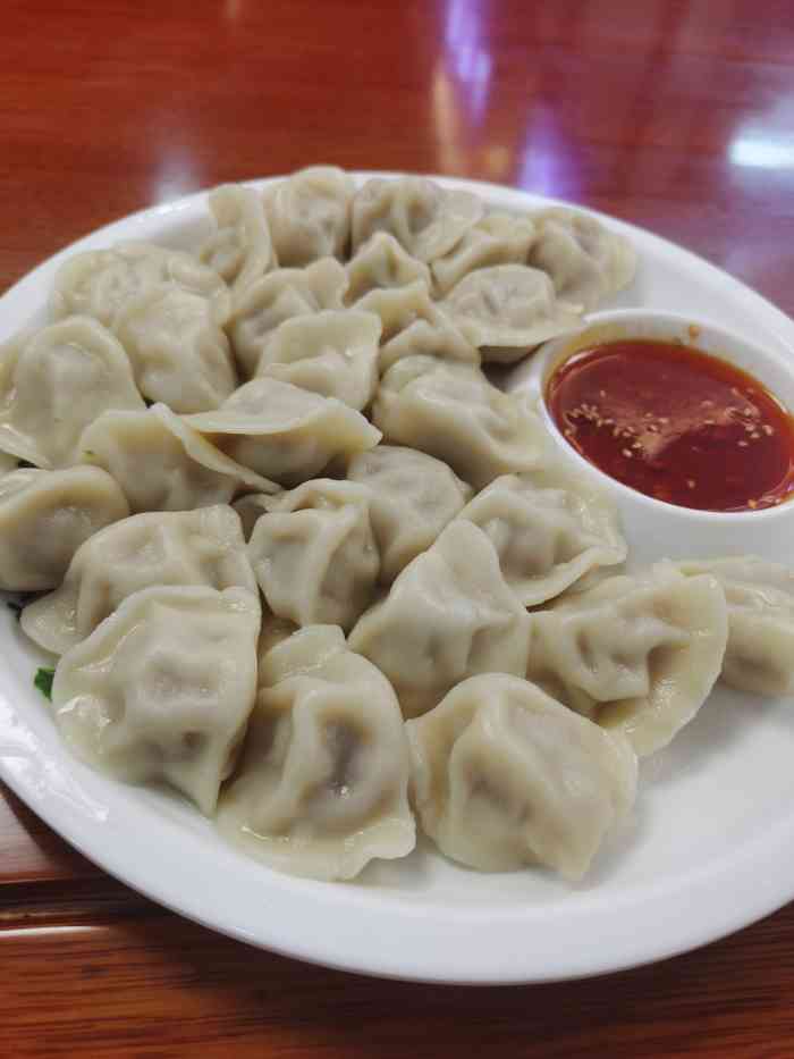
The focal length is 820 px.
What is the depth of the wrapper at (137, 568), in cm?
20.9
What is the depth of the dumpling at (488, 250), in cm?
33.1
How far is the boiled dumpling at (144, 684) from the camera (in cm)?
20.7
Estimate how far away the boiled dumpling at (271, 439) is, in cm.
25.1
